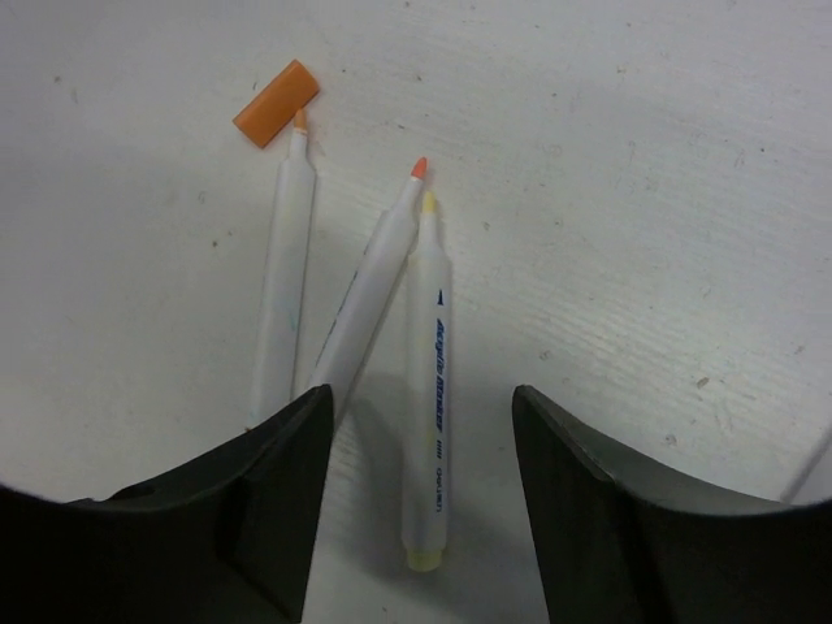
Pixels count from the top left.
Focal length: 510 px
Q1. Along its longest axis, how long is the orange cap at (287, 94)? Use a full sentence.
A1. The object referred to as the orange cap at (287, 94) is roughly 3.0 centimetres long.

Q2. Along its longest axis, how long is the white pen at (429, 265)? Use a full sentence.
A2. The object referred to as the white pen at (429, 265) is roughly 11.6 centimetres long.

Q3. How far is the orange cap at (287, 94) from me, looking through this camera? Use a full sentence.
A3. From where the picture was taken, the orange cap at (287, 94) is about 17.1 centimetres away.

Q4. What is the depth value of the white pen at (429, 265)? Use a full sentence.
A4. The camera is separated from the white pen at (429, 265) by 16.1 centimetres.

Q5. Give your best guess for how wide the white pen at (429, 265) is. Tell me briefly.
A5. Width-wise, the white pen at (429, 265) comes in at 1.2 centimetres.

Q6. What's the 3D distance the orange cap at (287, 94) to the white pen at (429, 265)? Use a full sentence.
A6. The distance separating the orange cap at (287, 94) and the white pen at (429, 265) is roughly 7.7 centimetres.

